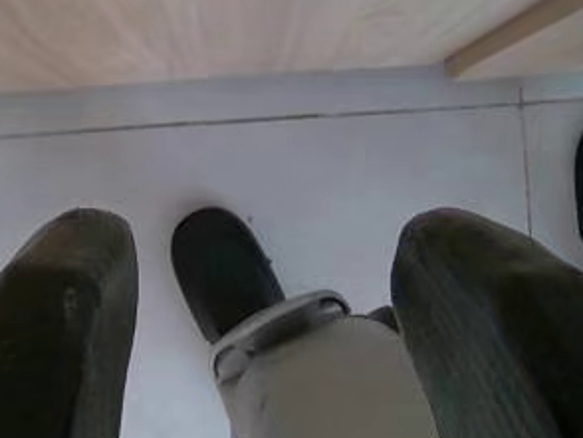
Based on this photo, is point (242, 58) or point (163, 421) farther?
point (163, 421)

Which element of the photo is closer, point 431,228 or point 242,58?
point 431,228

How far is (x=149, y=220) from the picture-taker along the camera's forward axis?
0.651m

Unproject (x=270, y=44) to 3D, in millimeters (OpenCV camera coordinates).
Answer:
(-14, -111, 509)

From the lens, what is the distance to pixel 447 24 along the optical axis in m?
0.479

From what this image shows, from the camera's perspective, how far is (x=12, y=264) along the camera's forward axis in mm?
78

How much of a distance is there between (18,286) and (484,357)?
0.044 meters

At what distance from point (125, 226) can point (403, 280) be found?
0.037 meters

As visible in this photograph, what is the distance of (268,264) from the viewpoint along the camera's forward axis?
653 millimetres

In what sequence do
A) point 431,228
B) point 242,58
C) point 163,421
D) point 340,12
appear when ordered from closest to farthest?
1. point 431,228
2. point 340,12
3. point 242,58
4. point 163,421

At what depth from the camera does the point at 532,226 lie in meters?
0.680

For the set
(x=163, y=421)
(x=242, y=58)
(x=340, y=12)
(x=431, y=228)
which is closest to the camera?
(x=431, y=228)

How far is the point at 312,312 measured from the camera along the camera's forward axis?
0.376 metres

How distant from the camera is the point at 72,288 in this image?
0.237 ft

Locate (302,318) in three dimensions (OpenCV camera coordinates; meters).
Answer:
(0.004, 0.045, 0.371)

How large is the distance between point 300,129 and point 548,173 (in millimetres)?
206

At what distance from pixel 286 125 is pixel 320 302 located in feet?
0.956

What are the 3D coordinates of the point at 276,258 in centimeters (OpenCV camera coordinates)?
(-1.3, 3.2, 66.3)

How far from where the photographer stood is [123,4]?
37.0cm

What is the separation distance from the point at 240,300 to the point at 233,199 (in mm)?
84

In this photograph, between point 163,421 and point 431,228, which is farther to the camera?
point 163,421

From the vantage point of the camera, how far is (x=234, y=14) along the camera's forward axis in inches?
16.23

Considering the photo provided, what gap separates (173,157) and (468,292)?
0.581m
